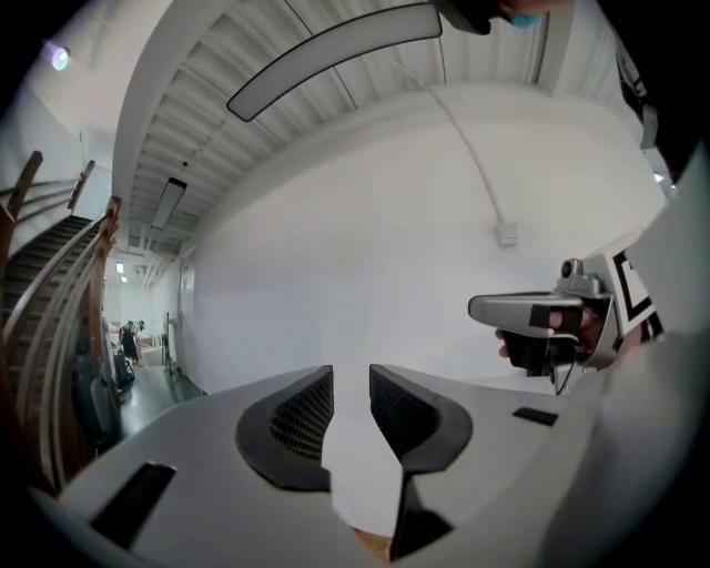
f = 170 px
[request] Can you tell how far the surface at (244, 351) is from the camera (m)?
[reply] It's roughly 1.166 meters from the lens.
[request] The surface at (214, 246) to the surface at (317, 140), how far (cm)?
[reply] approx 155.1 centimeters
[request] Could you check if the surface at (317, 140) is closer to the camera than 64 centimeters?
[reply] no
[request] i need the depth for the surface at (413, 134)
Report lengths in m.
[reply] 0.722 meters, roughly.
